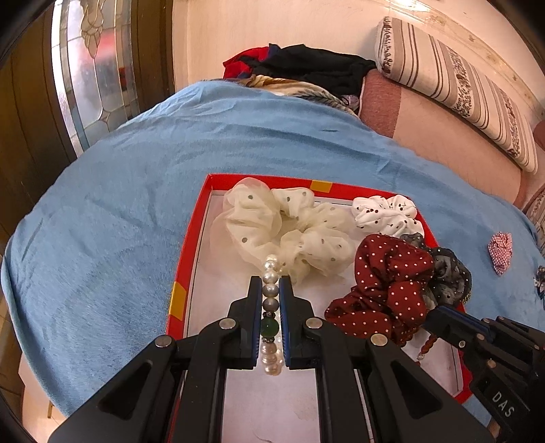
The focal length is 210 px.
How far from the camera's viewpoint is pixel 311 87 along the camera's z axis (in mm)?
484

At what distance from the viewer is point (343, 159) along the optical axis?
0.33m

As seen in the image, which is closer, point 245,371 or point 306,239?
point 245,371

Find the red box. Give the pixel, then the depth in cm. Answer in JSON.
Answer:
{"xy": [191, 273], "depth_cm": 15.9}

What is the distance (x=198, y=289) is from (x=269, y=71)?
681mm

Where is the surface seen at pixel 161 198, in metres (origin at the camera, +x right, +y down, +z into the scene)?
(-0.130, -0.035, 0.222)

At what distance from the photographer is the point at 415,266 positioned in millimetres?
123

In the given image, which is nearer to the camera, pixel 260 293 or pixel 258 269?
pixel 260 293

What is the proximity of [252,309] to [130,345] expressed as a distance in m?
0.12

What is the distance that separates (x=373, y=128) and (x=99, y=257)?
660 mm

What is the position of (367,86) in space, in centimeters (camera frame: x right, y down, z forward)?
(29.1, -42.4, 47.4)

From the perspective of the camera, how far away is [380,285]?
13.0cm

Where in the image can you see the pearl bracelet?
[271, 273]

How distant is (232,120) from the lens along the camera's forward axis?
38.2 centimetres

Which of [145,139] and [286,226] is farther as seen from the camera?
[145,139]

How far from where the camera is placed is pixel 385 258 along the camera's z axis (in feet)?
0.43

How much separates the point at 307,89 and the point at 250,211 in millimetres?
508

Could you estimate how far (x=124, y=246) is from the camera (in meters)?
0.17

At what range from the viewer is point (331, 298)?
6.29 inches
